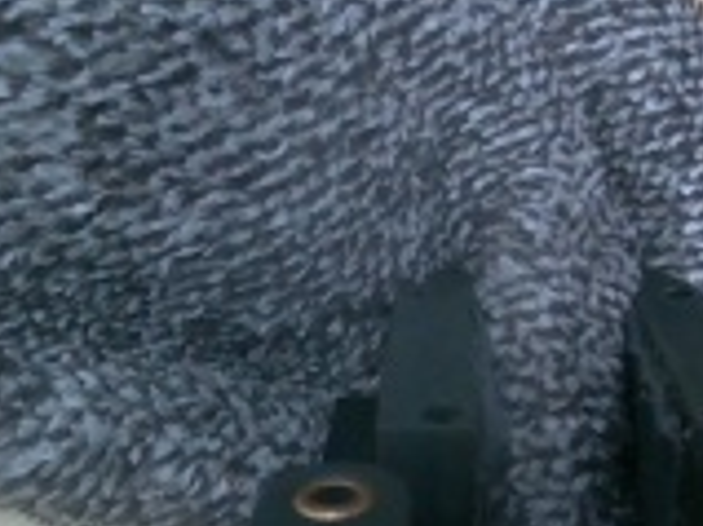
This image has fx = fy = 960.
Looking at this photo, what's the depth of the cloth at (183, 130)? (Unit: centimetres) The camera is 8.9 centimetres from the cloth at (183, 130).
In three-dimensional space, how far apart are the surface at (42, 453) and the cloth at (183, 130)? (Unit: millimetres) Best guess: 31 millimetres.
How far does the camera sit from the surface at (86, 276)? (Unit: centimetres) Approximately 8.8 centimetres.
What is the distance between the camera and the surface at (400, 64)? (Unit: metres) 0.093 metres from the camera.
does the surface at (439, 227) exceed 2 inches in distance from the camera Yes
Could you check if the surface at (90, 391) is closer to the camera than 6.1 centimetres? No
